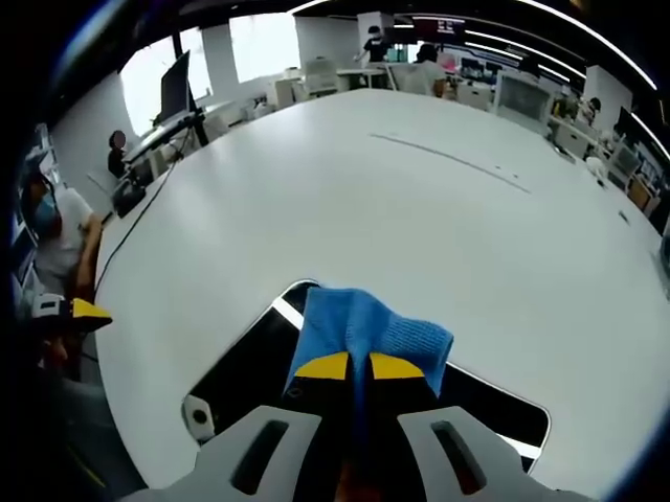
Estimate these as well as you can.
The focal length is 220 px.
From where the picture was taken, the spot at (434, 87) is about 52.6 inches away.
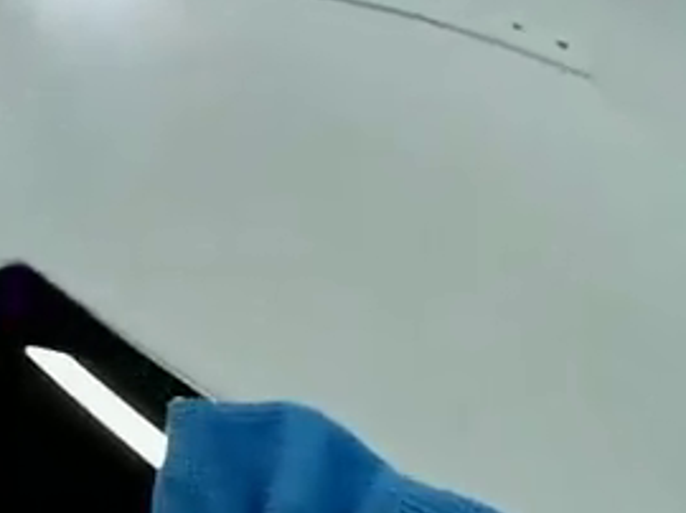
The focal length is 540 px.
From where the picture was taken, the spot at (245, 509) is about 4.4 inches away.
